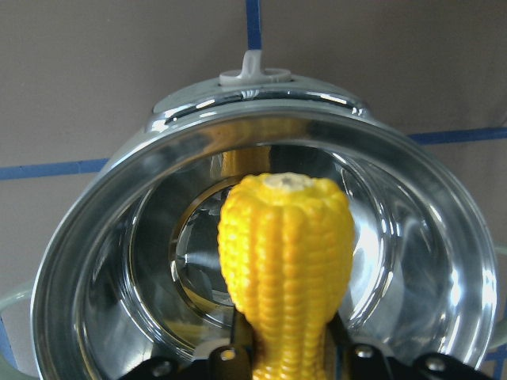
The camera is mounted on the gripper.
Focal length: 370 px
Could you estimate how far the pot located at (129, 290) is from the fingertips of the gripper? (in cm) 13.1
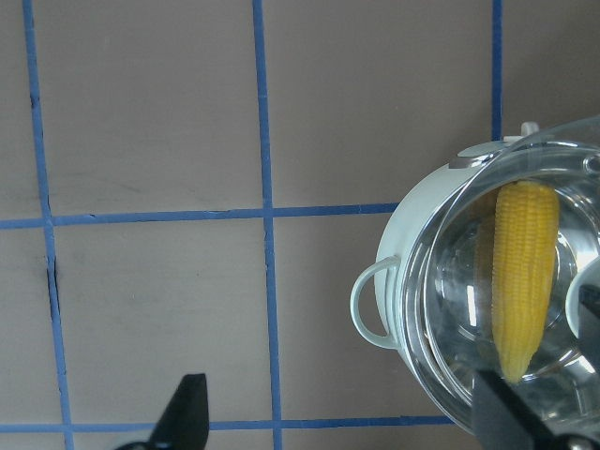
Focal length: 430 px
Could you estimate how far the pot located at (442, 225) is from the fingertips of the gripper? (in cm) 20.1
